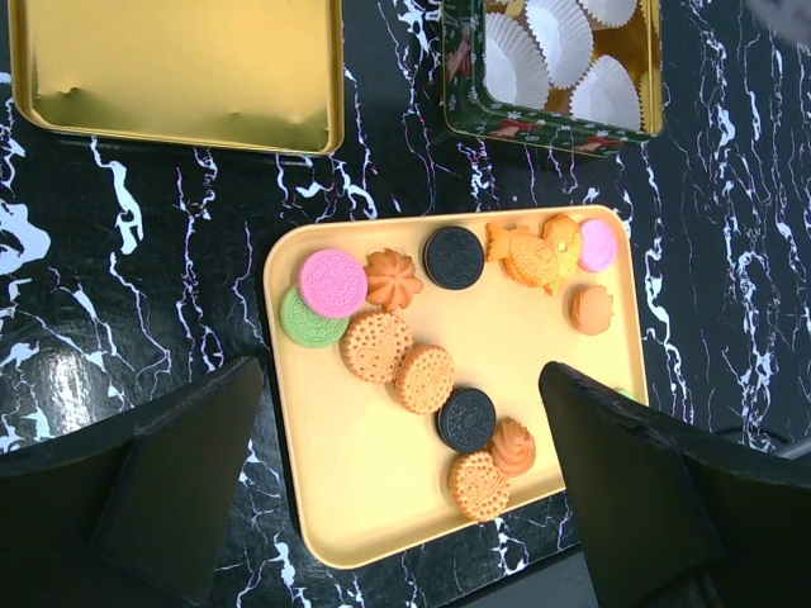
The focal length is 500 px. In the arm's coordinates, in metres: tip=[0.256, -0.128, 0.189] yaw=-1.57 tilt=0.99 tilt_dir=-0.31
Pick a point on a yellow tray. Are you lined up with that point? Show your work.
Yellow tray: pixel (370, 462)
Where the gripper would land if lowered vertically: (286, 353)
Gap right in the image ≈ 0.059 m
Gap up in the image ≈ -0.074 m
Image right, in the arm's axes = (cos(yaw), sin(yaw)) = (cos(-1.57), sin(-1.57)) = (0.001, -1.000)
Image up, in the arm's axes = (-sin(yaw), cos(yaw)) = (1.000, 0.001)
Move = gap right · image right + gap up · image up = 0.059 · (0.001, -1.000) + (-0.074) · (1.000, 0.001) = (-0.074, -0.059) m
Target = tip + move = (0.256, -0.128) + (-0.074, -0.059) = (0.182, -0.187) m
Length of the move = √((-0.074)² + (-0.059)²) = 0.095 m
Lined up (within 0.02 m)? 0.095 ≥ 0.02, so no
